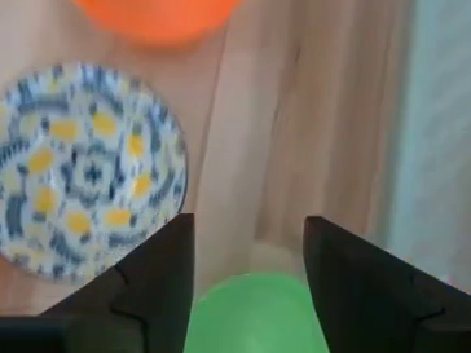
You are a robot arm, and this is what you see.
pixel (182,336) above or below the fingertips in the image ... below
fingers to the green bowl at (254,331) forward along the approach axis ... 0.13 meters
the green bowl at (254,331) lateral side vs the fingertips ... right
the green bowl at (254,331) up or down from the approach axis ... down
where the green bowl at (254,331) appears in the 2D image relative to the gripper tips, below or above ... below
